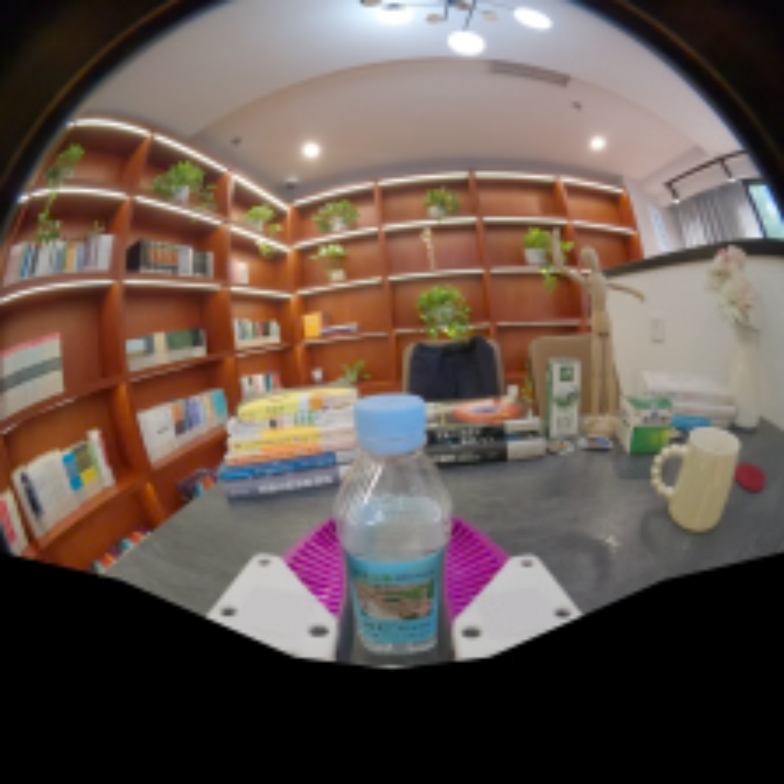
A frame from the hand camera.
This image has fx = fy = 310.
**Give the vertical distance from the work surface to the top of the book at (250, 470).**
3.8cm

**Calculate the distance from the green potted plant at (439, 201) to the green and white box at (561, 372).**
219.6cm

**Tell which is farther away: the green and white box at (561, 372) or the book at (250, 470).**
The green and white box

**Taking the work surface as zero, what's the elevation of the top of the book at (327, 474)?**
1.9cm

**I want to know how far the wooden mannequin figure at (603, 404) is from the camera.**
45.6cm

